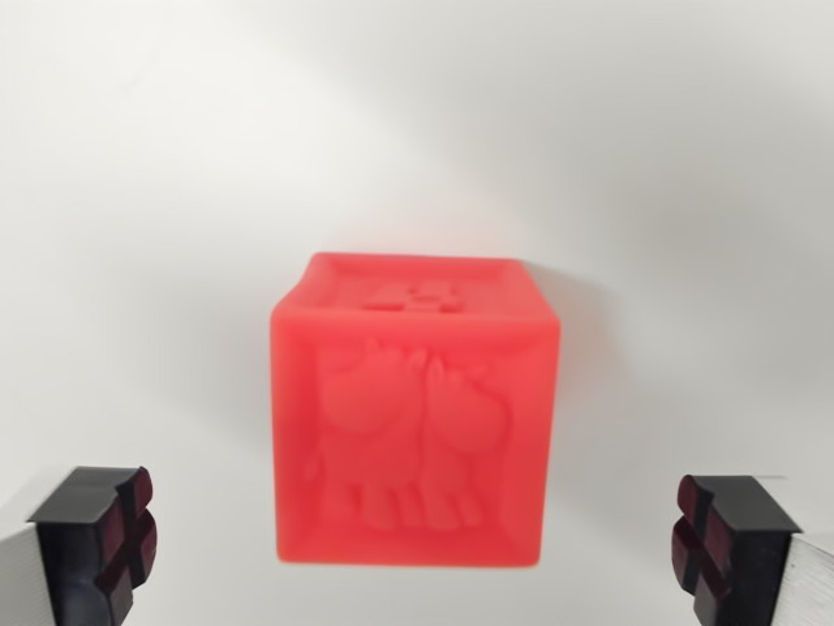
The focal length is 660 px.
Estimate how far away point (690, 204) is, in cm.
17.1
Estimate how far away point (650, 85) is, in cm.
16.2
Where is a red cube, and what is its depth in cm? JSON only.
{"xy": [415, 361], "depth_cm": 12.4}
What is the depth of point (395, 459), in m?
0.129
